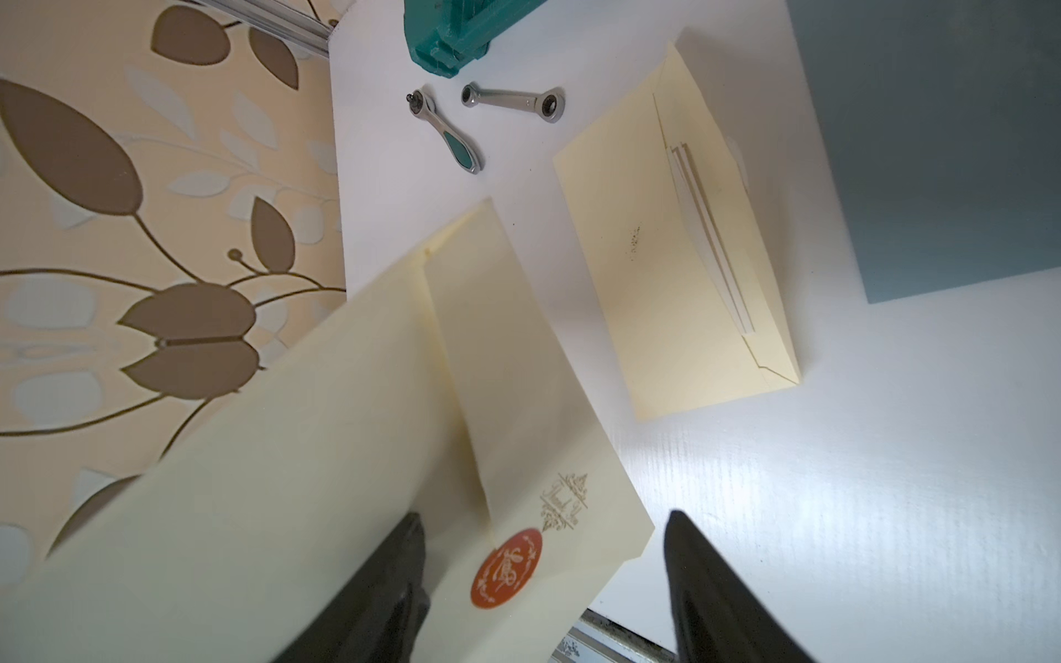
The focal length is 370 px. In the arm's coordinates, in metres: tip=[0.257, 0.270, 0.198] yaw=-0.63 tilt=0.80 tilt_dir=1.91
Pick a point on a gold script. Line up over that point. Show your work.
Gold script: at (565, 503)
Where the gripper would land: (734, 400)
Gap right in the image: about -0.019 m
Gap up in the image: about -0.011 m
Image right, in the arm's axes = (cos(yaw), sin(yaw)) = (cos(-0.63), sin(-0.63)) = (0.808, -0.589)
Image up, in the arm's axes = (-sin(yaw), cos(yaw)) = (0.589, 0.808)
Move = gap right * image right + gap up * image up = -0.019 * (0.808, -0.589) + (-0.011) * (0.589, 0.808) = (-0.022, 0.002) m
Target = tip + move = (0.257, 0.270) + (-0.022, 0.002) = (0.235, 0.272) m
Distance to move = sqrt((-0.022)^2 + 0.002^2) = 0.022 m
Lined up already (within 0.02 m)? 0.022 >= 0.02, so no
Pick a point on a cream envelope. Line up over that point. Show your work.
Cream envelope: at (258, 487)
Where the gripper would land: (734, 400)
Gap right in the image: about -0.036 m
Gap up in the image: about 0.018 m (measured parallel to the ground, though from here the point appears below the landing spot)
Image right, in the arm's axes = (cos(yaw), sin(yaw)) = (cos(-0.63), sin(-0.63)) = (0.808, -0.589)
Image up, in the arm's axes = (-sin(yaw), cos(yaw)) = (0.589, 0.808)
Move = gap right * image right + gap up * image up = -0.036 * (0.808, -0.589) + 0.018 * (0.589, 0.808) = (-0.018, 0.036) m
Target = tip + move = (0.257, 0.270) + (-0.018, 0.036) = (0.239, 0.306) m
Distance to move = sqrt((-0.018)^2 + 0.036^2) = 0.040 m
Lined up already (within 0.02 m)? 0.040 >= 0.02, so no
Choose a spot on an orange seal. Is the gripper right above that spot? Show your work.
Orange seal: at (507, 568)
Where the gripper would land: (734, 400)
Gap right in the image: about -0.025 m
Gap up in the image: about -0.025 m
Image right, in the arm's axes = (cos(yaw), sin(yaw)) = (cos(-0.63), sin(-0.63)) = (0.808, -0.589)
Image up, in the arm's axes = (-sin(yaw), cos(yaw)) = (0.589, 0.808)
Move = gap right * image right + gap up * image up = -0.025 * (0.808, -0.589) + (-0.025) * (0.589, 0.808) = (-0.035, -0.005) m
Target = tip + move = (0.257, 0.270) + (-0.035, -0.005) = (0.222, 0.265) m
Distance to move = sqrt((-0.035)^2 + (-0.005)^2) = 0.035 m
Lined up (within 0.02 m)? 0.035 >= 0.02, so no
